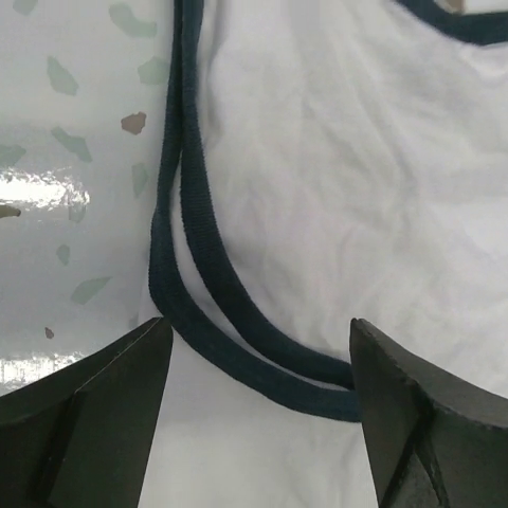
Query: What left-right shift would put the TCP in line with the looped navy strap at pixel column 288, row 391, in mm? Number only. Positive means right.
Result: 11
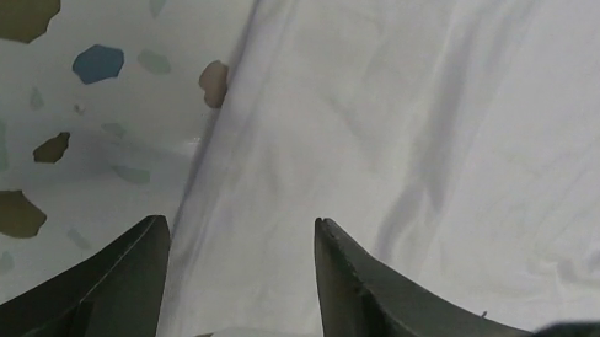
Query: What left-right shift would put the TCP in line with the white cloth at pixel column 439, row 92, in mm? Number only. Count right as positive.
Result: 88
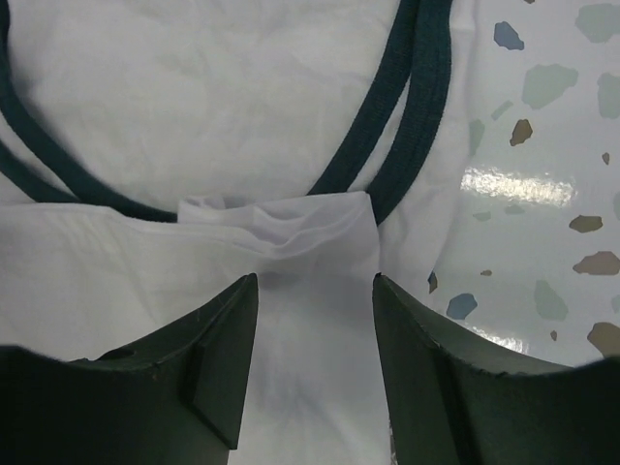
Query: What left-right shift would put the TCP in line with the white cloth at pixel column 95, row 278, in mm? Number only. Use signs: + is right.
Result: -124
